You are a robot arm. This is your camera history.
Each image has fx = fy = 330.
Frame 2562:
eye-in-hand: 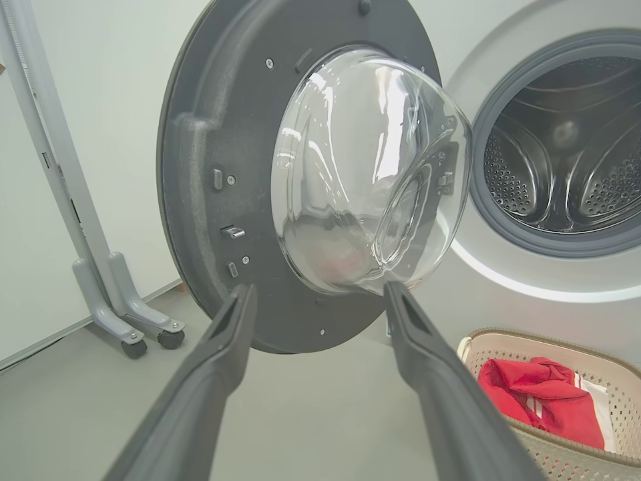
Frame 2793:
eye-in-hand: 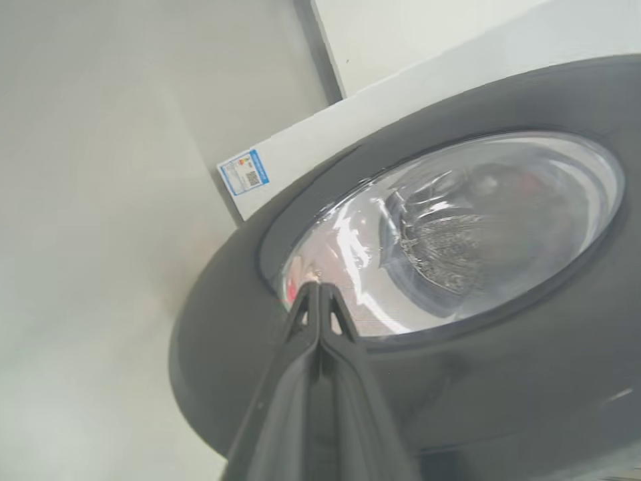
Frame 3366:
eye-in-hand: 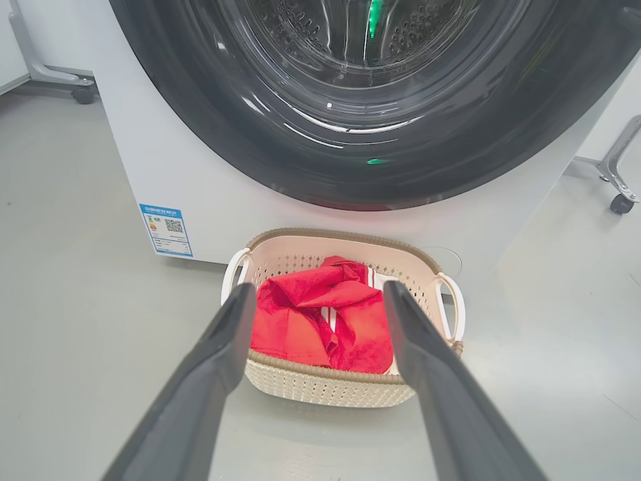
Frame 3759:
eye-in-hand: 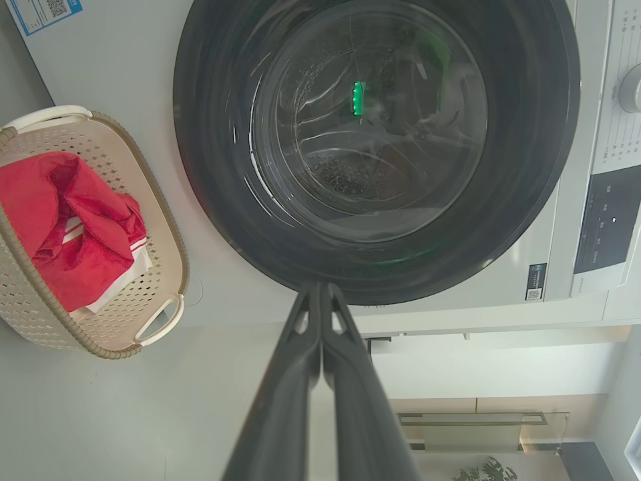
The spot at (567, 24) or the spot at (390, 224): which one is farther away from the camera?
The spot at (390, 224) is further away.
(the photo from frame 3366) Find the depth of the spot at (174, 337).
Estimated at 448 millimetres.
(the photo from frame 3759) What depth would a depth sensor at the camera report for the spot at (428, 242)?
It's about 475 millimetres away.
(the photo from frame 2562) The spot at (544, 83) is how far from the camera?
The spot at (544, 83) sits about 522 millimetres away.
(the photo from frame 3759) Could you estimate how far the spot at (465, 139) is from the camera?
441 millimetres or so.
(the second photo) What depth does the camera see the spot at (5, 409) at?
332 millimetres from the camera.
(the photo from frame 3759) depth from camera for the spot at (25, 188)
327 millimetres or so.
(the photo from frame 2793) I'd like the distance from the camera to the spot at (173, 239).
That's 579 millimetres.
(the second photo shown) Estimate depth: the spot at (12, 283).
Close to 367 millimetres.
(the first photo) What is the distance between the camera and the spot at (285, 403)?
578 millimetres or so.
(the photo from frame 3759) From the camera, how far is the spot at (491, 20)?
About 347 millimetres from the camera.
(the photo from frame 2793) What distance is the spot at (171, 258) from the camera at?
Roughly 568 millimetres.
